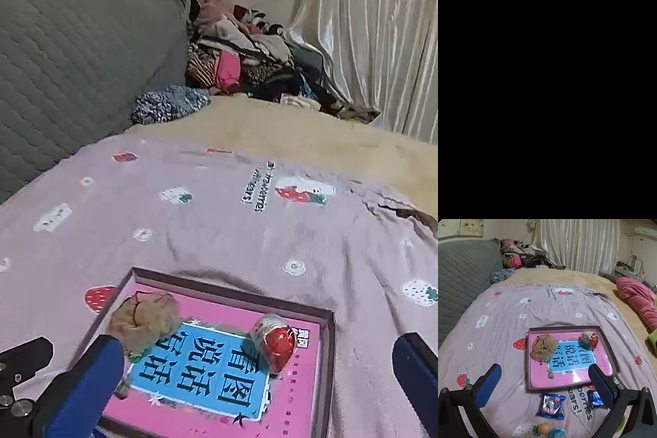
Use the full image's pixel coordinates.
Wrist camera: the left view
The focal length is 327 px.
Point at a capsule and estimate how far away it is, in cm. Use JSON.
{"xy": [276, 341], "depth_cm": 37.1}
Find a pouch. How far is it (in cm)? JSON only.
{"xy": [144, 321], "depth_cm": 38.2}
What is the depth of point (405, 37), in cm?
190.6
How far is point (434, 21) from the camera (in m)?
1.749
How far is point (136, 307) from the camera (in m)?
0.388
